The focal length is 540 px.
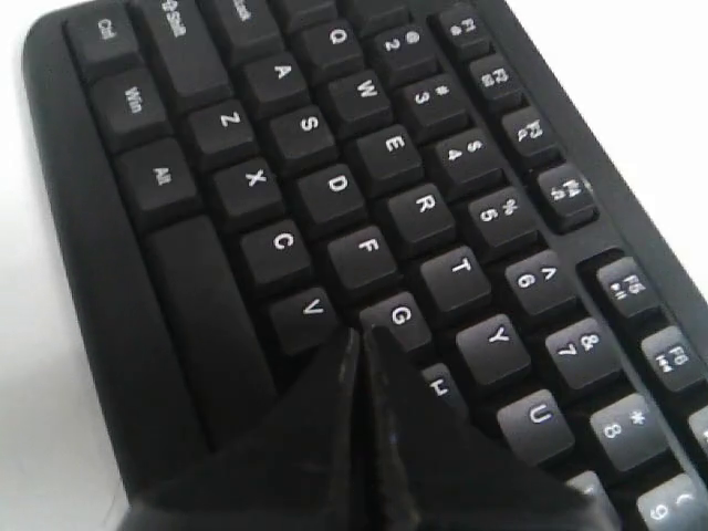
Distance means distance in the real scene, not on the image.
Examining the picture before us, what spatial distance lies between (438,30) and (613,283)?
0.087m

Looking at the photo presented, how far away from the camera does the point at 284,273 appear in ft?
0.434

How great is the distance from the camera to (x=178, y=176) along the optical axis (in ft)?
0.459

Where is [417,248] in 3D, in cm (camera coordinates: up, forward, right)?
(-0.1, 13.7, 1.6)

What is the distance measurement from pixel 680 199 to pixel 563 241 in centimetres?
6.0

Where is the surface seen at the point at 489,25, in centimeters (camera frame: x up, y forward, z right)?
(6.5, 16.4, 4.1)

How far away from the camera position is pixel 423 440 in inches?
2.82

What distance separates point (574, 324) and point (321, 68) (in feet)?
0.312

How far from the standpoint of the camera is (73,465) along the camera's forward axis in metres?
0.132

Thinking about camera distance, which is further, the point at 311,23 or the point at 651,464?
the point at 311,23

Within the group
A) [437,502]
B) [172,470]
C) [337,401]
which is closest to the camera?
[437,502]

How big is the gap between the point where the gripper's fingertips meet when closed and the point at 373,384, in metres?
0.031

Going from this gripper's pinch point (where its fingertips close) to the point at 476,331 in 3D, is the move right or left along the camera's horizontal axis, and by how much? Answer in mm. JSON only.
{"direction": "right", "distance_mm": 28}

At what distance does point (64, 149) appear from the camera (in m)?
0.145

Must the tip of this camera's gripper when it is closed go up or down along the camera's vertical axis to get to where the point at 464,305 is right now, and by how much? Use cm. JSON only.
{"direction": "up", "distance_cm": 1.9}

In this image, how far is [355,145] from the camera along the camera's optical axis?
0.145m

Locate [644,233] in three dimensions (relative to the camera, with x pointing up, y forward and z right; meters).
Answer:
(0.003, 0.144, 0.077)

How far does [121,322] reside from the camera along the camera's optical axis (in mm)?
130

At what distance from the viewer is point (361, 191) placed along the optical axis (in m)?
0.144

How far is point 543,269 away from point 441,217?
0.093 feet

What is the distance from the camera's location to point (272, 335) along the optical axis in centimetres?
12.9

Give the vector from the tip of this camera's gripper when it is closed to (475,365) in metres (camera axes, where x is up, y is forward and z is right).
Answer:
(0.005, 0.007, 0.027)

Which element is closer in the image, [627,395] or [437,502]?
[437,502]

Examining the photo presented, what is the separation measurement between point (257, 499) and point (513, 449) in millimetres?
83

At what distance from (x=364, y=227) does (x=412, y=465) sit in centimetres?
8.0

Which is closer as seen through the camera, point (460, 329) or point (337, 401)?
point (337, 401)

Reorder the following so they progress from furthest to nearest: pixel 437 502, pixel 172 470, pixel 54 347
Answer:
pixel 54 347, pixel 172 470, pixel 437 502
